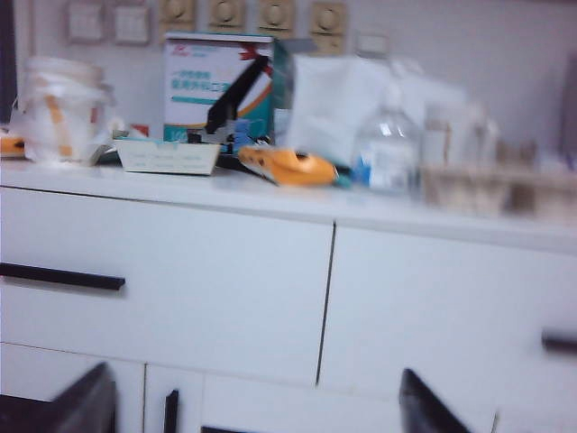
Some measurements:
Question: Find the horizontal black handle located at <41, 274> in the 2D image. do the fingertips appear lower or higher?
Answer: In the 2D image, the fingertips appear lower than the horizontal black handle located at <41, 274>.

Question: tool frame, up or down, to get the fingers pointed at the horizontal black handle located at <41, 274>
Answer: Shift down.

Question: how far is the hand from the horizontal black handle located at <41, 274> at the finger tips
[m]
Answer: 0.448m from the fingertips.

